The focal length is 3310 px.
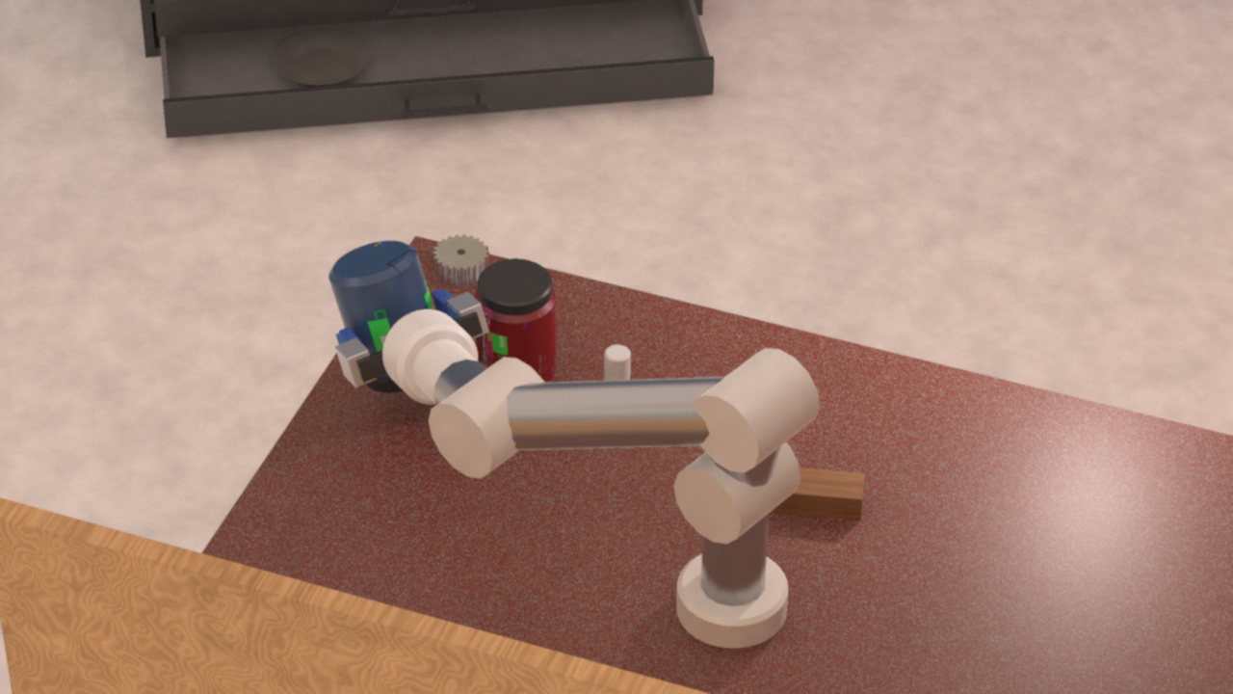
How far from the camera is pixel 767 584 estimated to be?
9.510 ft

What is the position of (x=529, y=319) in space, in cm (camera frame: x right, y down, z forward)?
(-8.1, -2.5, 307.7)

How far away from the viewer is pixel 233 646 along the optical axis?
8.338ft

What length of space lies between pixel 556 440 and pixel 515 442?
0.04 meters

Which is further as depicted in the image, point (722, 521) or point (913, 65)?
point (913, 65)

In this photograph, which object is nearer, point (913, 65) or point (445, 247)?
point (445, 247)

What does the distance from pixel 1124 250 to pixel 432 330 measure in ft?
6.63

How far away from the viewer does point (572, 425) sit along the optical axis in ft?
9.12

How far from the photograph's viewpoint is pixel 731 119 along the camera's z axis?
4976 millimetres

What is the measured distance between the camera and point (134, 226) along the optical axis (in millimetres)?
4764

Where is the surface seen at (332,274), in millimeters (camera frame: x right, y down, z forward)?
(-260, -67, 3037)

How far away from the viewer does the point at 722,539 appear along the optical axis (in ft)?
9.21

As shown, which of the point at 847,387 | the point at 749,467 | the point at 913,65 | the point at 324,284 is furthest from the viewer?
the point at 913,65

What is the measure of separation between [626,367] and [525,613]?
0.28 m

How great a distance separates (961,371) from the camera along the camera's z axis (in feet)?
10.40

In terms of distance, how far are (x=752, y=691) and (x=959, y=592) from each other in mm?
224

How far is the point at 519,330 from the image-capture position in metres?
3.08

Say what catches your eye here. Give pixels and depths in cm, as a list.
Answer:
- jar [518, 315]: 307.5 cm
- gear [460, 259]: 325.9 cm
